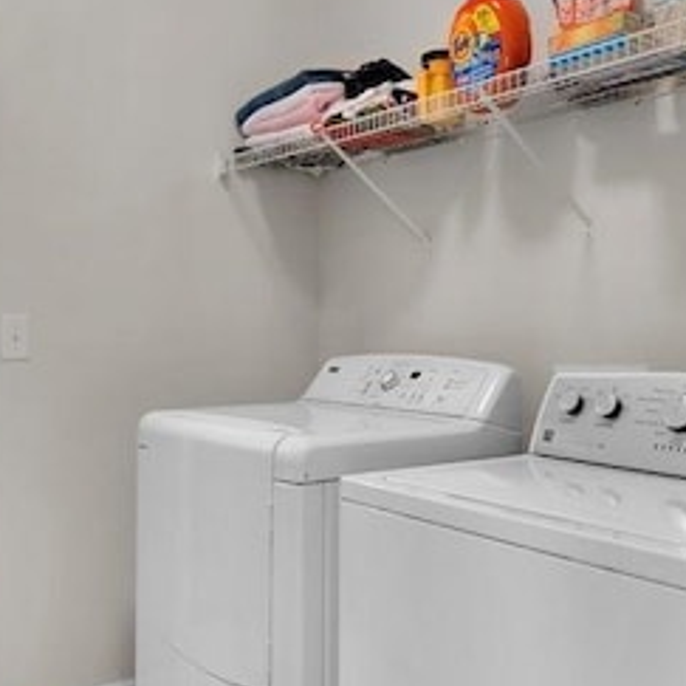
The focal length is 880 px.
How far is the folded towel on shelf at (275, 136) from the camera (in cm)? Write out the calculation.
Edge pixels: (237, 148), (313, 130)
True span ≈ 21.4 cm
Apparent span = √((313 - 237)² + (148 - 130)²) = 78 px
Distance from the camera = focal length · true span / apparent span = 880 · 21.4 / 78 = 241.4 cm
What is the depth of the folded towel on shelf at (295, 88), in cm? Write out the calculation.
Edge pixels: (233, 119), (346, 71)
True span ≈ 34.1 cm
Apparent span = √((346 - 233)² + (119 - 71)²) = 123 px
Distance from the camera = focal length · true span / apparent span = 880 · 34.1 / 123 = 244.0 cm
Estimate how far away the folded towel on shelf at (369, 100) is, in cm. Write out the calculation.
Edge pixels: (324, 116), (415, 87)
True span ≈ 23.7 cm
Apparent span = √((415 - 324)² + (116 - 87)²) = 96 px
Distance from the camera = focal length · true span / apparent span = 880 · 23.7 / 96 = 217.2 cm
